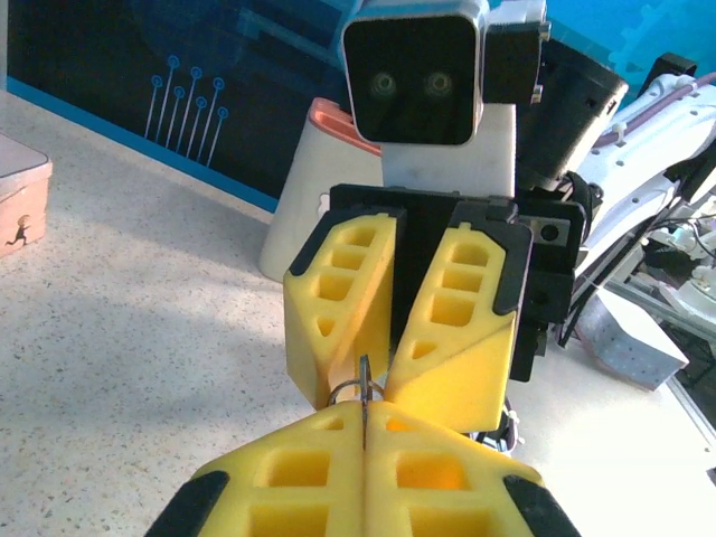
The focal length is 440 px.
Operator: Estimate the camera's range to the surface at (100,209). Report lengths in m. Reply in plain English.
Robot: The camera is 0.510 m from the surface at (100,209).
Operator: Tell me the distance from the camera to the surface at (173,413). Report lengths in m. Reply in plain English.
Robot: The camera is 0.348 m from the surface at (173,413).
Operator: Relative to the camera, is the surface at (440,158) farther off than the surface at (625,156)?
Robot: No
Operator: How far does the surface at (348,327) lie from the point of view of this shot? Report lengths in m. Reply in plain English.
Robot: About 0.112 m from the camera.
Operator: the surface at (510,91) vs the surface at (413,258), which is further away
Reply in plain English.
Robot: The surface at (413,258) is more distant.
